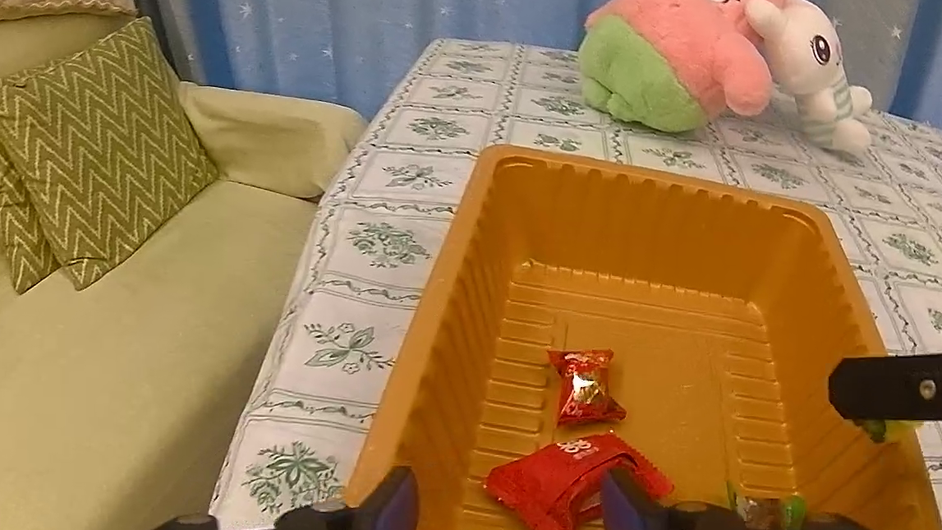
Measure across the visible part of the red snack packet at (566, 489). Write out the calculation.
Physical size ≈ 5.8 cm
Opposite edges: (517, 519), (636, 449)
Apparent size = sqrt((636 - 517)^2 + (519 - 449)^2) = 138 px
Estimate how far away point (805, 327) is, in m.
0.31
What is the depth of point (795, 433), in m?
0.29
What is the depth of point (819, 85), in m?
0.51
